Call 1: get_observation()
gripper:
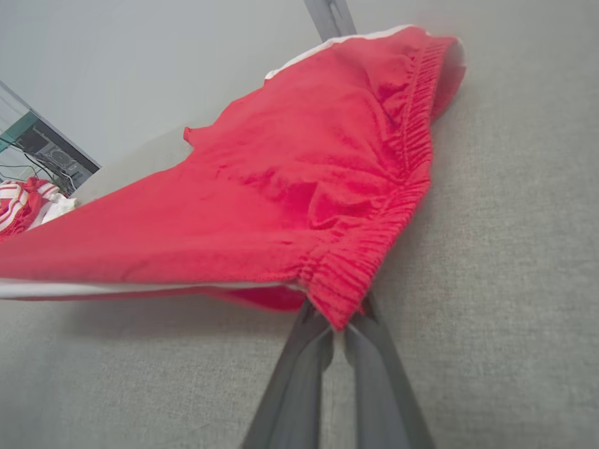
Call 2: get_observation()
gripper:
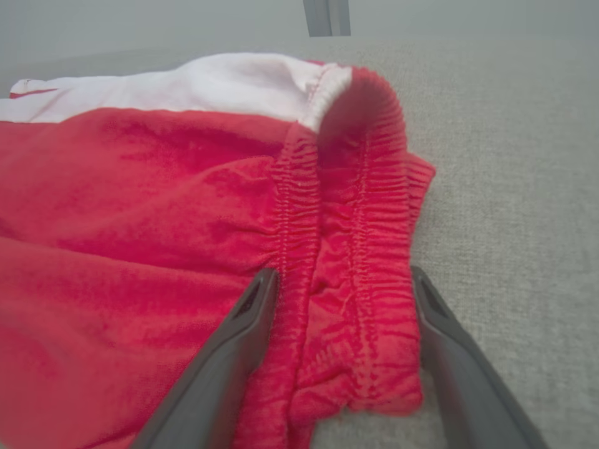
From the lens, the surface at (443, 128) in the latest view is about 13 centimetres away.
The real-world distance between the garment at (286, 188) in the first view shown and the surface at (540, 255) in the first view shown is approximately 13 centimetres.
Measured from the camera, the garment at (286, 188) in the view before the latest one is 18 centimetres away.
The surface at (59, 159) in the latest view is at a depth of 15 centimetres.
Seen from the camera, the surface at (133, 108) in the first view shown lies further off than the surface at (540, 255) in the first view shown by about 81 centimetres.
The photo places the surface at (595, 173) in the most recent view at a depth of 10 centimetres.
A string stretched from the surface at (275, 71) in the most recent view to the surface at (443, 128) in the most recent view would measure 8 centimetres.
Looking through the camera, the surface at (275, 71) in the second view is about 13 centimetres away.
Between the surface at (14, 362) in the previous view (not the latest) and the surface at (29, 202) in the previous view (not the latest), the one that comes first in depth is the surface at (14, 362) in the previous view (not the latest).
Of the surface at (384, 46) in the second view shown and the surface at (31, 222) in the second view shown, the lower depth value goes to the surface at (31, 222) in the second view shown.
